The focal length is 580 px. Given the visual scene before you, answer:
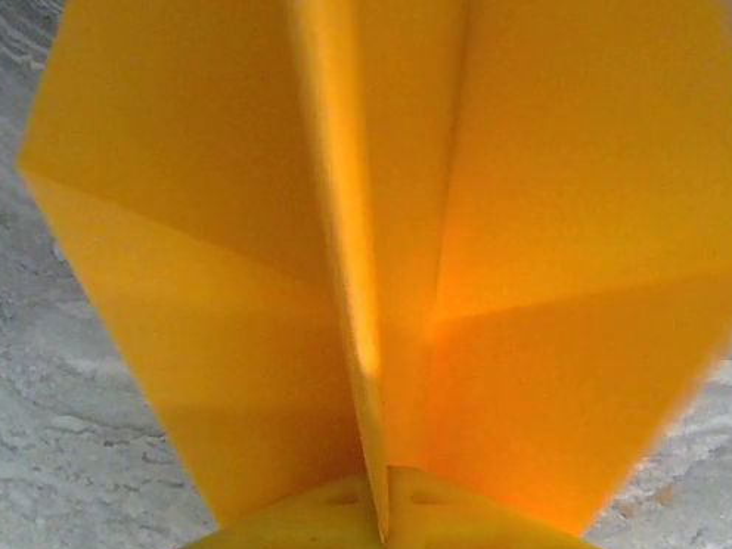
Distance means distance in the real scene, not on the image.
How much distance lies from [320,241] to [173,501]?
5.9 centimetres

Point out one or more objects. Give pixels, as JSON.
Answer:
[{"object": "paper plane", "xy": [397, 225]}]

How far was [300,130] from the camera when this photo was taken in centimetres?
7.9

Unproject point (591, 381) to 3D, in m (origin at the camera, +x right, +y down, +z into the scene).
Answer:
(0.035, 0.017, 0.090)

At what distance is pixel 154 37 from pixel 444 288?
54 mm

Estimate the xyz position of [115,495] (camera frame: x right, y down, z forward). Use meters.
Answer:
(-0.045, 0.040, 0.104)

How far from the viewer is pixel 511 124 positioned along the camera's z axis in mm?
86

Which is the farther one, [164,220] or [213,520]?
[213,520]

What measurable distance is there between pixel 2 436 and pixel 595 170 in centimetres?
10.9

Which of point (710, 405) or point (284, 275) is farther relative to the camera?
point (710, 405)

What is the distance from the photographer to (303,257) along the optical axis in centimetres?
8.2

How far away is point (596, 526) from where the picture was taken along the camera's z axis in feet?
0.352

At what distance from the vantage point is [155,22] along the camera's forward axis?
78 mm

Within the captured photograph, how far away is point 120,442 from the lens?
10.2cm

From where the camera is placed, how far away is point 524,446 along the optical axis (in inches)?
3.60

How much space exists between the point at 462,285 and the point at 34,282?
71 millimetres

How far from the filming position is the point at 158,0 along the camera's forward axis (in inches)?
3.04
